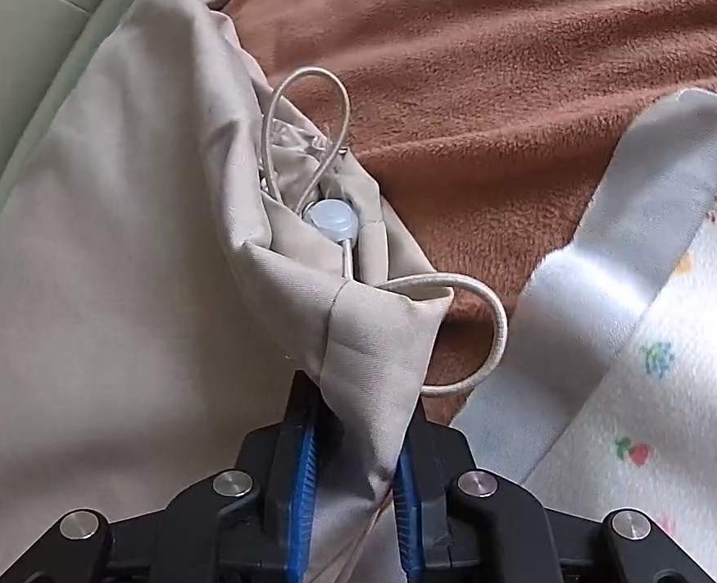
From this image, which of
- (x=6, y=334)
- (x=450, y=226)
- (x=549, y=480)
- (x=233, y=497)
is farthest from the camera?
(x=6, y=334)

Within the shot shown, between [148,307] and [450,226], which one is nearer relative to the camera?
[450,226]

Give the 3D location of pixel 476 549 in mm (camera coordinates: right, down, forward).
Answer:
(18, 41, 70)

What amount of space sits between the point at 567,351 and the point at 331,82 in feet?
0.399

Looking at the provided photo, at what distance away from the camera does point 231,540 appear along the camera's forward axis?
0.071 m

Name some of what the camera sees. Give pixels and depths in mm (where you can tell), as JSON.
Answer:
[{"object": "grey band", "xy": [634, 237]}, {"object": "drawstring cord", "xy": [502, 332]}, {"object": "round toggle", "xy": [333, 220], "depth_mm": 120}]

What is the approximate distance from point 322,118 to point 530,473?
129mm

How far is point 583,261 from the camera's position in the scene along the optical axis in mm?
104

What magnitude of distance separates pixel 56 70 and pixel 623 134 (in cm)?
43.8

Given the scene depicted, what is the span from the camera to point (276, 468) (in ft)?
0.274

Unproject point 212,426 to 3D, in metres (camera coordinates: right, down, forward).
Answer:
(-0.042, 0.040, 0.138)

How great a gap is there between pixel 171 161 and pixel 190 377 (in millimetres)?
75

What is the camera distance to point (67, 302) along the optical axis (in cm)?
17.3

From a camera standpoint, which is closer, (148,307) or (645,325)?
(645,325)

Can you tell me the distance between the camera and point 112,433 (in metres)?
0.151

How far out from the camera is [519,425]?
4.21 inches

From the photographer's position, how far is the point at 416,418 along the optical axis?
99 millimetres

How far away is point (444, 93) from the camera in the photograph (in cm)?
13.9
